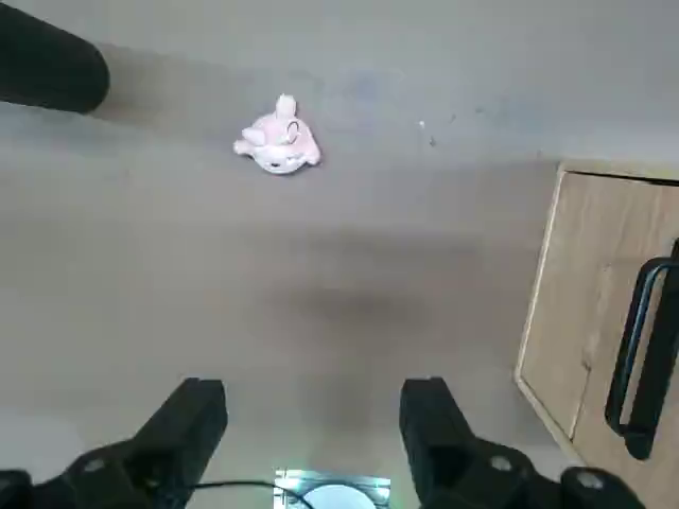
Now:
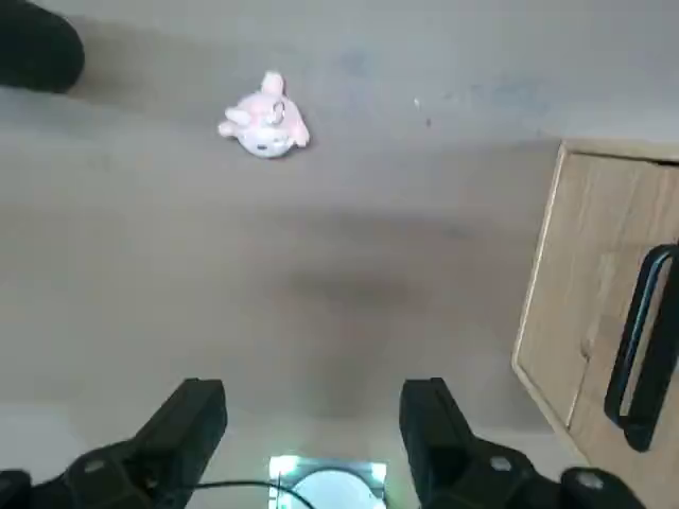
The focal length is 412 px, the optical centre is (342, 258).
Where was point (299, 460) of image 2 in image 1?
[304, 474]
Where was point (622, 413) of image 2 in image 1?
[622, 421]
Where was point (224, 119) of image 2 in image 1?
[240, 138]
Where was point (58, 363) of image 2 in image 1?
[70, 372]
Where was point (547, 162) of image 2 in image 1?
[547, 181]
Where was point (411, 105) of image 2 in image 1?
[416, 126]
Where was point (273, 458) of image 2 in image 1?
[278, 472]
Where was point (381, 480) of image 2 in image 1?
[385, 496]
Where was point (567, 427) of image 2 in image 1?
[570, 440]
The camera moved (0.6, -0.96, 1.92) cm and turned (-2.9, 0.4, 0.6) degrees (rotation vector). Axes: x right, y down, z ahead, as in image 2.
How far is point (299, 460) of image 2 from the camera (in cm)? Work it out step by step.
In image 1: (304, 474)
Lens distortion: small
Corrected for the turn = (304, 474) rotated by (2.9, -0.4, -0.6) degrees = (304, 449)
Disparity in y = 449 - 460 = -11 px
Pixels from centre = 449 - 258 = 191 px
Depth = (focal length · move down - pixels from centre · move ahead) / disparity = (412 · (-0.96) - 191 · 1.92) / (-11) = (-395.52 - 366.72) / (-11) = -762.24 / (-11) = 69.3 cm
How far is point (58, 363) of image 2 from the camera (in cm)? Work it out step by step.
In image 1: (70, 372)
Lens distortion: small
Corrected for the turn = (70, 372) rotated by (2.9, -0.4, -0.6) degrees = (70, 353)
Disparity in x = 70 - 58 = 12 px
Pixels from centre = 70 - 342 = -272 px
Depth = (focal length · move right - pixels from centre · move ahead) / disparity = (412 · 0.6 - (-272) · 1.92) / 12 = (247.2 - (-522.24)) / 12 = 769.44 / 12 = 64.1 cm
